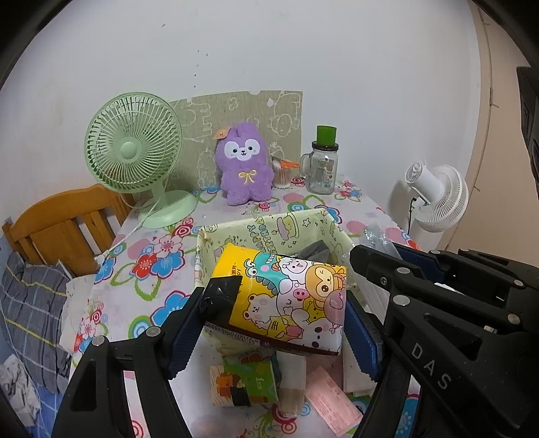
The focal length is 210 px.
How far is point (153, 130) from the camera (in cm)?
30.0
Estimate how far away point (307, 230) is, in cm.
32.4
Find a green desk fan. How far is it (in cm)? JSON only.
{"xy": [133, 137], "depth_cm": 28.4}
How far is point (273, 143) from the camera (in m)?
0.58
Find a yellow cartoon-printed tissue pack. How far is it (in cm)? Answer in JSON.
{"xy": [290, 303], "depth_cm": 9.6}
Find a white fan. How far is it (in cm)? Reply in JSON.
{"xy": [440, 187], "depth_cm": 57.0}
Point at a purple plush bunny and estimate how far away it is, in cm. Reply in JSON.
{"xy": [242, 152], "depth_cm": 48.4}
